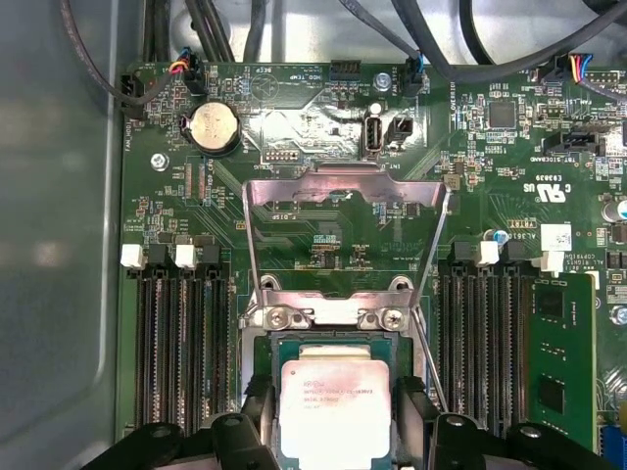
- What's the camera's distance to the spot at (466,232)?
[1] 29.9 centimeters
[2] 16.4 centimeters
- [2]
- What's the camera's distance to the spot at (457,184)?
[1] 16.4 centimeters
[2] 8.3 centimeters
- [1]
- What's the camera's distance to the spot at (603,386)?
[1] 34.7 centimeters
[2] 16.0 centimeters
- [2]
- What's the camera's distance to the spot at (91,117)?
[1] 31.3 centimeters
[2] 14.6 centimeters
[3] 67.3 centimeters
[4] 6.8 centimeters
- [2]
- What's the camera's distance to the spot at (19,45)?
[1] 10.9 centimeters
[2] 6.7 centimeters
[3] 17.5 centimeters
[4] 28.3 centimeters
- [1]
- What's the camera's distance to the spot at (476,126)?
[1] 30.1 centimeters
[2] 9.1 centimeters
[3] 5.0 centimeters
[4] 16.6 centimeters
- [4]
